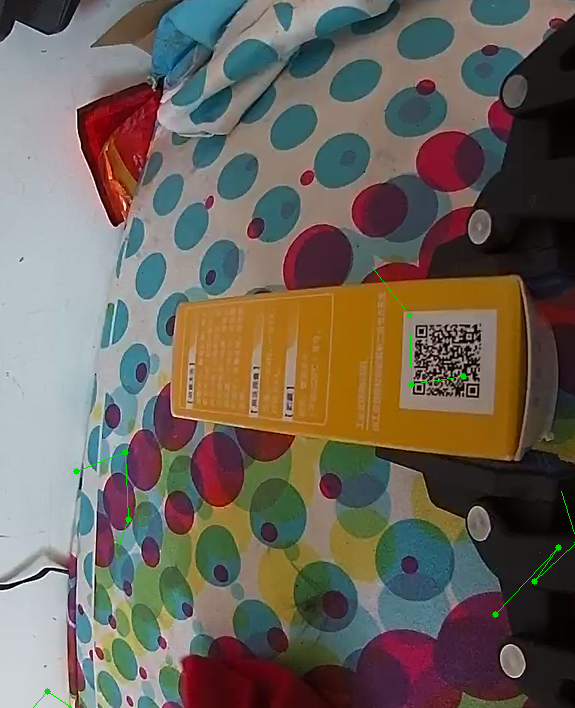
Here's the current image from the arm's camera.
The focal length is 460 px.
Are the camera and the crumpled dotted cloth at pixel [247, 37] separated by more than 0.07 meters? Yep
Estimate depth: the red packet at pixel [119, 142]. 0.229 meters
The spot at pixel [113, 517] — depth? 0.209 meters
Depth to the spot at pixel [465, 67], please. 0.132 meters
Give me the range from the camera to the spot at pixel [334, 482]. 0.140 meters
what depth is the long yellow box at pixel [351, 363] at 0.084 meters
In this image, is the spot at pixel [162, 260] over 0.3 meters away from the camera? Nope
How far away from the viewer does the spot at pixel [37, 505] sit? 0.216 meters
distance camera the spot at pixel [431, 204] 0.135 meters
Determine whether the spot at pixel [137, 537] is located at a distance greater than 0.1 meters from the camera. Yep
